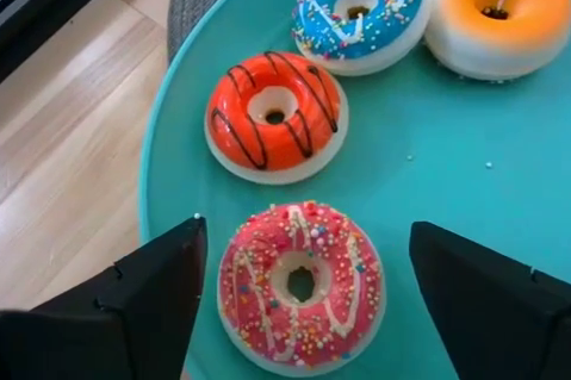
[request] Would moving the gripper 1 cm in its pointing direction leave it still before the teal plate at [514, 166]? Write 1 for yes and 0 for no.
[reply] 1
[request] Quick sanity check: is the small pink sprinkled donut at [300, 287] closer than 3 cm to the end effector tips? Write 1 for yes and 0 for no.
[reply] 1
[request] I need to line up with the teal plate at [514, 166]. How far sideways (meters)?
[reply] Best guess: 0.069 m right.
